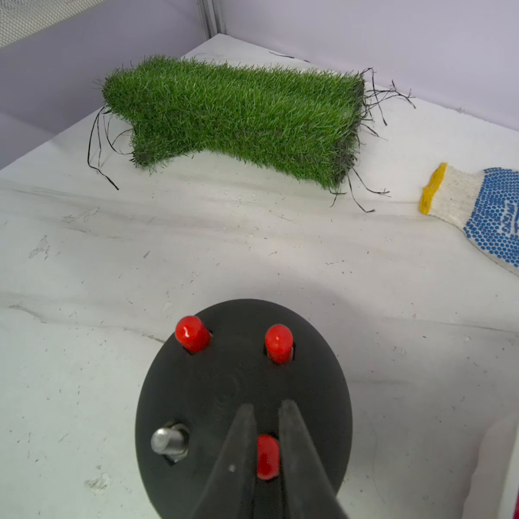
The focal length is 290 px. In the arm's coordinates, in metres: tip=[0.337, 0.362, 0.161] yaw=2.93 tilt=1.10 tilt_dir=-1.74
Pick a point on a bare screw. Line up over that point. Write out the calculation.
Bare screw: pixel (169, 439)
Going straight down, the gripper lands at: (269, 429)
Gap right in the picture: about -0.038 m
Gap up in the picture: about -0.004 m
Picture right, in the arm's axes = (cos(yaw), sin(yaw)) = (cos(2.93), sin(2.93)) = (-0.978, 0.210)
Picture up, in the arm's axes = (-sin(yaw), cos(yaw)) = (-0.210, -0.978)
Move = gap right * picture right + gap up * picture up = -0.038 * (-0.978, 0.210) + (-0.004) * (-0.210, -0.978) = (0.038, -0.004) m
New position = tip + move = (0.337, 0.362) + (0.038, -0.004) = (0.375, 0.358) m
Distance to move = sqrt(0.038^2 + (-0.004)^2) = 0.038 m
Lined up to begin with (within 0.02 m)? 0.038 >= 0.02, so no
